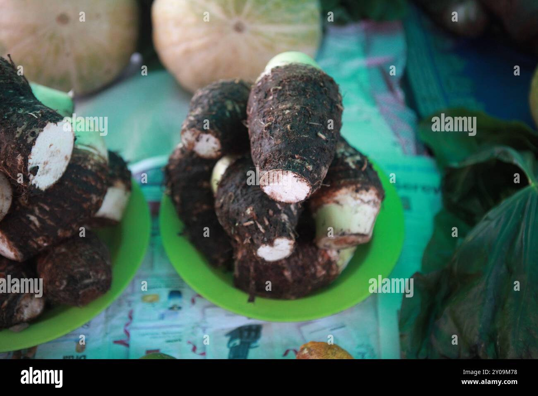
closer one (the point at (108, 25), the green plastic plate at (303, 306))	The green plastic plate at (303, 306)
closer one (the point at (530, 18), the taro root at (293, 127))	The taro root at (293, 127)
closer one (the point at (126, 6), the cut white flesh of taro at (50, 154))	The cut white flesh of taro at (50, 154)
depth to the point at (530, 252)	732 millimetres
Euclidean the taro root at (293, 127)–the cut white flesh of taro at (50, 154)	223 millimetres
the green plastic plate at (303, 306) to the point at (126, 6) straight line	528 millimetres
